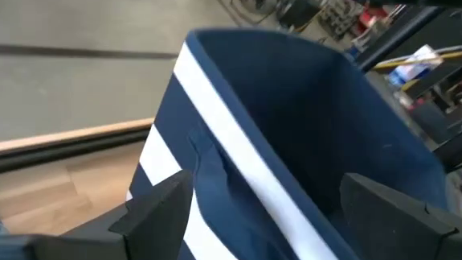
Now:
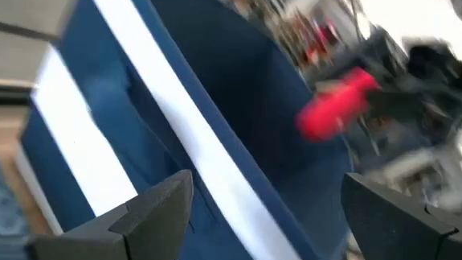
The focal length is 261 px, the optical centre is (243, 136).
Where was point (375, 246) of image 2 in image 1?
on the gripper
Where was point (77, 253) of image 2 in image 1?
on the gripper
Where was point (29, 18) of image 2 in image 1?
[84, 40]
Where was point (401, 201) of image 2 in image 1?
on the gripper
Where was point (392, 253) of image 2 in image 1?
on the gripper
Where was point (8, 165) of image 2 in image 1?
hidden
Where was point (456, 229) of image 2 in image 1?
on the gripper
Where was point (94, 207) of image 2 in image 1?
out of view
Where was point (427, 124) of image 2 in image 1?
out of view
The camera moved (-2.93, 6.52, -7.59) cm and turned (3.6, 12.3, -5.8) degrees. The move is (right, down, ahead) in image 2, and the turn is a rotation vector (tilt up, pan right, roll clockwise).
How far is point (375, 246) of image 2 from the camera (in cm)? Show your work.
In image 1: it moves with the camera, so can't triangulate
Depth ~ 8.2 cm
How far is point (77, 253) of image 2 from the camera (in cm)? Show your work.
In image 1: it moves with the camera, so can't triangulate
Depth ~ 4.3 cm
